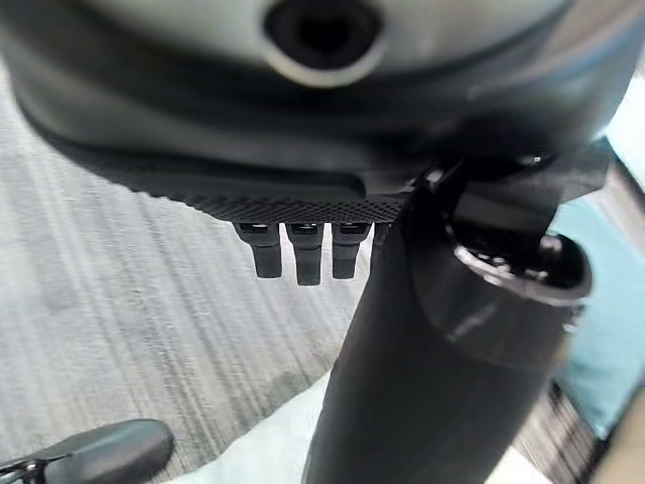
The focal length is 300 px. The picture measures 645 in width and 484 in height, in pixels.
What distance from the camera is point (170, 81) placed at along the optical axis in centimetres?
4.8

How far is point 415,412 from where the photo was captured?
75mm

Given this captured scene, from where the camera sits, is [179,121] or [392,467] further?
[392,467]

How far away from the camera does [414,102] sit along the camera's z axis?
0.166ft

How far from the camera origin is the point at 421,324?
2.76 inches

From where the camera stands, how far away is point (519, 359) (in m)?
0.064

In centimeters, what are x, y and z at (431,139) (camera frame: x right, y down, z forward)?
(1.8, -2.1, 5.7)

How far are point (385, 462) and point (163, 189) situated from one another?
0.090 meters

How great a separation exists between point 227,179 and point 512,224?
0.061 meters

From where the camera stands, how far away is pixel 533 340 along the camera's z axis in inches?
2.44

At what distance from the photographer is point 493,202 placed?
0.062 metres

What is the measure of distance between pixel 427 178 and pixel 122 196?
47.7 centimetres

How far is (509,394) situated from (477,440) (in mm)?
15

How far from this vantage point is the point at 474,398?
69mm

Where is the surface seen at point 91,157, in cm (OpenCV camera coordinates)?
(-4.8, -1.9, 5.9)

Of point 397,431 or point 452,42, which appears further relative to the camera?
point 397,431

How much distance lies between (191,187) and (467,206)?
60 mm

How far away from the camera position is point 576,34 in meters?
0.042

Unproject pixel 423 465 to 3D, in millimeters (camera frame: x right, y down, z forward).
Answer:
(22, 55, 79)

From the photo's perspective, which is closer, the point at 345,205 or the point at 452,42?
the point at 452,42

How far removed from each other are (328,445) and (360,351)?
38 millimetres
